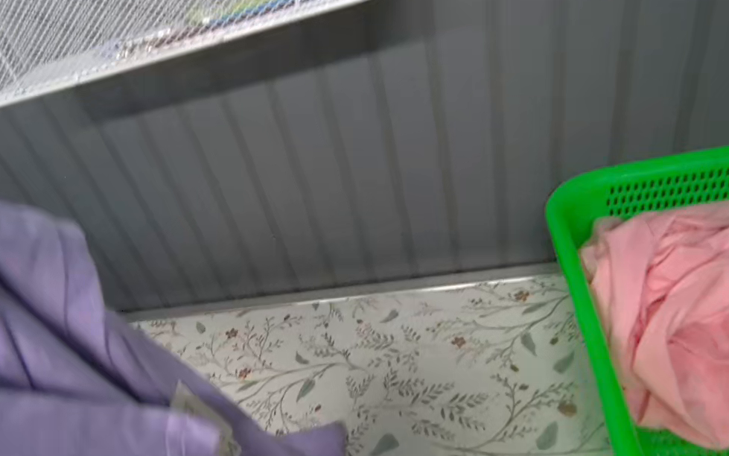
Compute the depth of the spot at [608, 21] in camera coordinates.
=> Estimated at 50 centimetres.
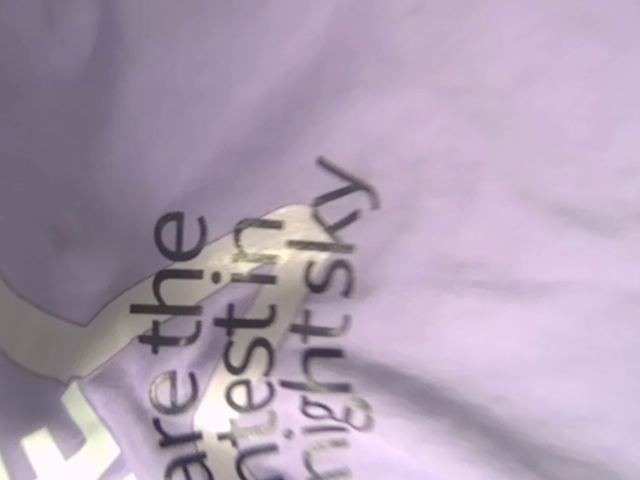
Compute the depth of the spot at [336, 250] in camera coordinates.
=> Estimated at 15 centimetres.
